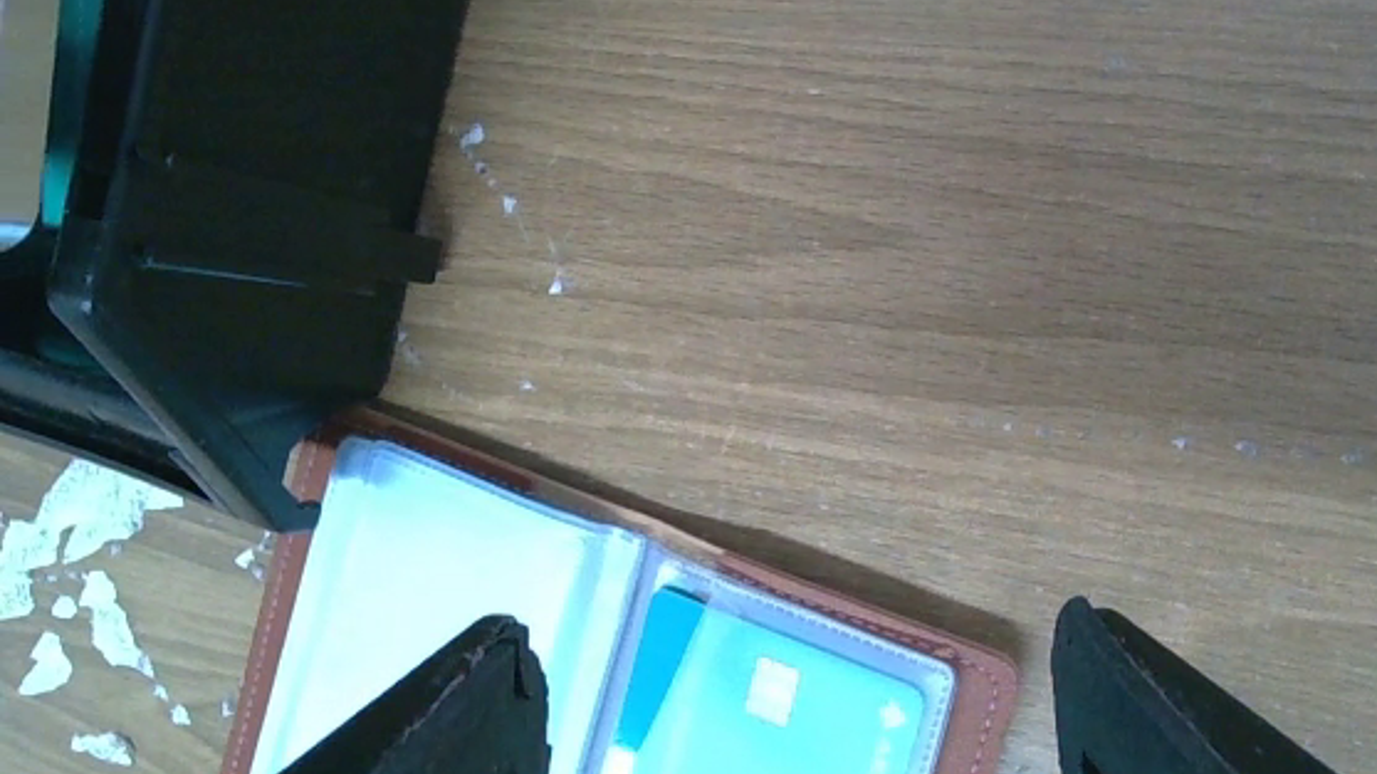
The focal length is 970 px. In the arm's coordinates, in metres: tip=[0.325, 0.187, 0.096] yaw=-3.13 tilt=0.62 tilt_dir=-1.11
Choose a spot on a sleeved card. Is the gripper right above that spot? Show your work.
Sleeved card: pixel (767, 740)
Spot straight below the gripper: (939, 558)
Error right in the picture ≈ -0.030 m
Error up in the picture ≈ -0.033 m
Picture right, in the arm's axes = (cos(yaw), sin(yaw)) = (cos(-3.13), sin(-3.13)) = (-1.000, -0.012)
Picture up, in the arm's axes = (-sin(yaw), cos(yaw)) = (0.012, -1.000)
Move = error right × picture right + error up × picture up = -0.030 × (-1.000, -0.012) + (-0.033) × (0.012, -1.000) = (0.030, 0.033) m
Target = tip + move = (0.325, 0.187) + (0.030, 0.033) = (0.355, 0.220) m
Distance to move = √(0.030² + 0.033²) = 0.045 m
Lined up (within 0.02 m)? 0.045 ≥ 0.02, so no
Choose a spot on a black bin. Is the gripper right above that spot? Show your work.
Black bin: pixel (273, 60)
Spot straight below the gripper: (939, 558)
Error right in the picture ≈ -0.101 m
Error up in the picture ≈ 0.086 m
Picture right, in the arm's axes = (cos(yaw), sin(yaw)) = (cos(-3.13), sin(-3.13)) = (-1.000, -0.012)
Picture up, in the arm's axes = (-sin(yaw), cos(yaw)) = (0.012, -1.000)
Move = error right × picture right + error up × picture up = -0.101 × (-1.000, -0.012) + 0.086 × (0.012, -1.000) = (0.102, -0.085) m
Target = tip + move = (0.325, 0.187) + (0.102, -0.085) = (0.427, 0.102) m
Distance to move = √(0.102² + (-0.085)²) = 0.133 m
Lined up (within 0.02 m)? 0.133 ≥ 0.02, so no
